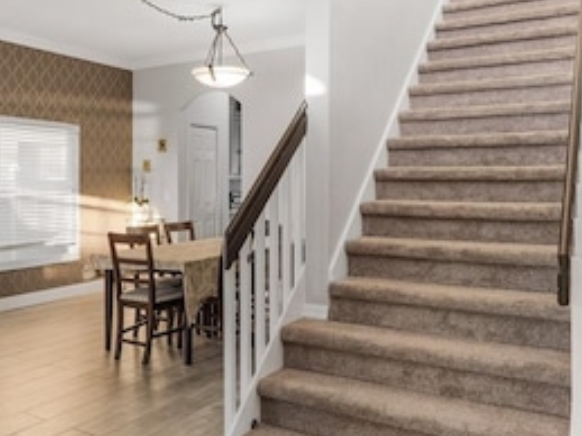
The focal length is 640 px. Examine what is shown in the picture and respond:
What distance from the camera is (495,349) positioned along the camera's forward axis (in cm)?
268

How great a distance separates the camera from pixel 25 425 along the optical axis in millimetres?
3215

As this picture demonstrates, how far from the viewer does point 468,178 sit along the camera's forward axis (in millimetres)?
3537

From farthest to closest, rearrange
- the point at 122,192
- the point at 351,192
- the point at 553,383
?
1. the point at 122,192
2. the point at 351,192
3. the point at 553,383

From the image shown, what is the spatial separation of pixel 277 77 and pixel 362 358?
16.0ft

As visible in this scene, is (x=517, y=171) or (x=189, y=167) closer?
(x=517, y=171)

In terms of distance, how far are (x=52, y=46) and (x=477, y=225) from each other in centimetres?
518

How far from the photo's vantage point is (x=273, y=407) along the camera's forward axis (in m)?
2.76

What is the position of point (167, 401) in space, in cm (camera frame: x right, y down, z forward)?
(-73, 106, 366)

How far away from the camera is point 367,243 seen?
3.32m

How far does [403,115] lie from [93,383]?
2570mm

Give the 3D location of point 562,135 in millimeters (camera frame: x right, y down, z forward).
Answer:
(1376, -425, 3505)

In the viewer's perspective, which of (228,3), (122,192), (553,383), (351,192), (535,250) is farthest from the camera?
(122,192)

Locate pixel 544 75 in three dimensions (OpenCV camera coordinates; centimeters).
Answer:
(148, -85, 403)

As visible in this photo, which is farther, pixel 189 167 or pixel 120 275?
pixel 189 167

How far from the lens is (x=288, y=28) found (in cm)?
665

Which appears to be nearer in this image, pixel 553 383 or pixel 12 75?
pixel 553 383

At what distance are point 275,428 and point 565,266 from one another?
1.38 m

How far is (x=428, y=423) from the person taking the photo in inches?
95.6

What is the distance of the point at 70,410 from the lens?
346 cm

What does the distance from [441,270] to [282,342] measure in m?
0.84

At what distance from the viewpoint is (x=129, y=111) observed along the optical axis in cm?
779

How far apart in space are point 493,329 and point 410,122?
173 centimetres
